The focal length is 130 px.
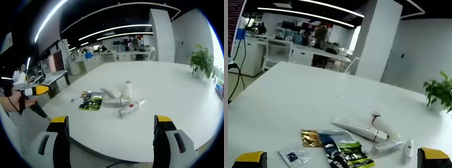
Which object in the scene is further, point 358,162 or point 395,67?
point 395,67

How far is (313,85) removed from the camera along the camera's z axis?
73.3 cm

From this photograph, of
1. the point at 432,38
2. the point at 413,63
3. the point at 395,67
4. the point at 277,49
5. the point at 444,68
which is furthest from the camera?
the point at 395,67

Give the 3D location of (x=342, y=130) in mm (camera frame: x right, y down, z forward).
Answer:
(9, 152, 402)

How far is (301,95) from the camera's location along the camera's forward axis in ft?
1.849

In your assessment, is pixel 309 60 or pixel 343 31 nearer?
pixel 309 60

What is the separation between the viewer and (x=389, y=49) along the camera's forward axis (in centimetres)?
299.6

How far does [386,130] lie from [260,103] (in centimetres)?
46.4

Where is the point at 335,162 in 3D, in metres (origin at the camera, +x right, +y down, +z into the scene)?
(-0.012, 0.185, 0.266)

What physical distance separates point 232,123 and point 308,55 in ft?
7.357

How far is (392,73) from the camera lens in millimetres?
3636

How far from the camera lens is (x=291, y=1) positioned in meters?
4.598

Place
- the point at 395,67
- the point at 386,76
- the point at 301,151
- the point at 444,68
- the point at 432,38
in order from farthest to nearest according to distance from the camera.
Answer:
the point at 386,76 → the point at 395,67 → the point at 432,38 → the point at 444,68 → the point at 301,151

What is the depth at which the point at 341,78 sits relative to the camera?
1.067 metres

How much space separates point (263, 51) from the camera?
7.660ft

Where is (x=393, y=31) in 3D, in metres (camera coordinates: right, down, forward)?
(1.316, -1.316, 2.841)

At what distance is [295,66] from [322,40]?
3049mm

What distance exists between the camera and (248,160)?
6.5cm

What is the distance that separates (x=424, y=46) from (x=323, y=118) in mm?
3242

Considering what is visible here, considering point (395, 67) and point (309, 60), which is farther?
point (395, 67)

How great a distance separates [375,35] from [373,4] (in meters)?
0.823

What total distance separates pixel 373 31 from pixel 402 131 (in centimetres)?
275.2

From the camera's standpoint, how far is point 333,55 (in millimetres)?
2925
